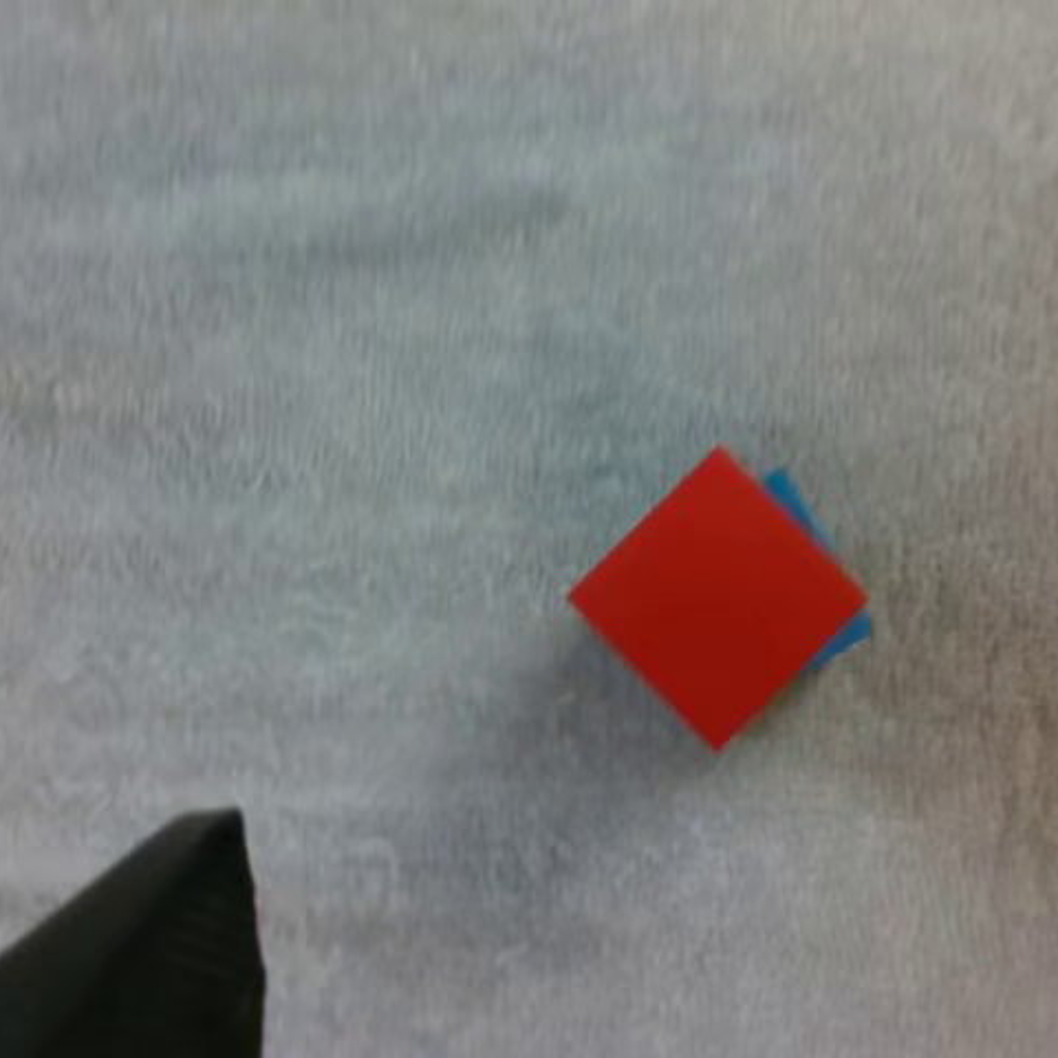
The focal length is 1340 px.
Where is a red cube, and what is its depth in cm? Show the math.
Pixel: (717, 596)
Endpoints: (643, 523), (796, 676)
Size in the image = √((796 − 643)² + (676 − 523)²) = 216 px
Real size ≈ 3.8 cm
Distance from the camera = focal length × real size ÷ size in the image = 1340 × 3.8 ÷ 216 = 23.6 cm
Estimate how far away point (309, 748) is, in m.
0.307
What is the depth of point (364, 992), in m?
0.304
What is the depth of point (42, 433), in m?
0.308
